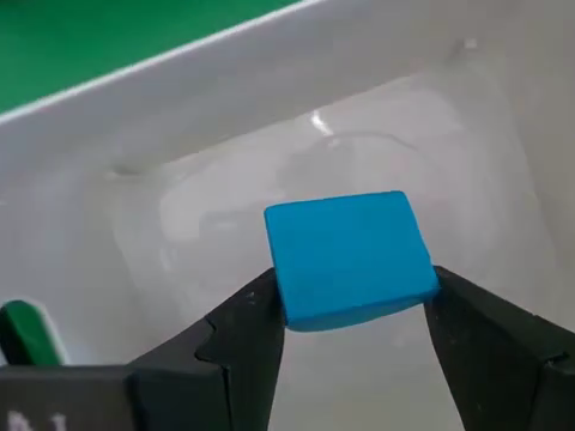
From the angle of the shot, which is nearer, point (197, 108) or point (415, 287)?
point (415, 287)

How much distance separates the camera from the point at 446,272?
9.4 cm

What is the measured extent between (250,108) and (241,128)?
0.058ft

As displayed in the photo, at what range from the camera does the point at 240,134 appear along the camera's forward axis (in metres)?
0.173

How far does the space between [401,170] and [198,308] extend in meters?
0.112

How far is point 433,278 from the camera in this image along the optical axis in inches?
3.62

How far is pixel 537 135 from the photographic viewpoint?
0.165 meters

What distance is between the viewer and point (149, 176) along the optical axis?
176 mm

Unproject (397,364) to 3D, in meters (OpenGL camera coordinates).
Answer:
(0.052, -0.071, -0.179)

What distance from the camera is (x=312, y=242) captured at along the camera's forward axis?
0.100 metres

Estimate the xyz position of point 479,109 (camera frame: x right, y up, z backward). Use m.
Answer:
(0.086, 0.047, -0.166)

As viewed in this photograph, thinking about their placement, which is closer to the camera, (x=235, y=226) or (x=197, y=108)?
(x=197, y=108)

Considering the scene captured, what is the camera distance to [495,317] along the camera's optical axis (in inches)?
2.69

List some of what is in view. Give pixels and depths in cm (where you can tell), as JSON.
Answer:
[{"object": "blue block", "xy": [347, 259], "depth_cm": 9.8}, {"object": "white bin", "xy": [146, 143]}]

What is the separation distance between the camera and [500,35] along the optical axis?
163 mm

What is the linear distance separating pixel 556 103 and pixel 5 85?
0.244 m

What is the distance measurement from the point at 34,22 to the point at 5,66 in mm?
23

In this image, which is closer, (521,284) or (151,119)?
(151,119)
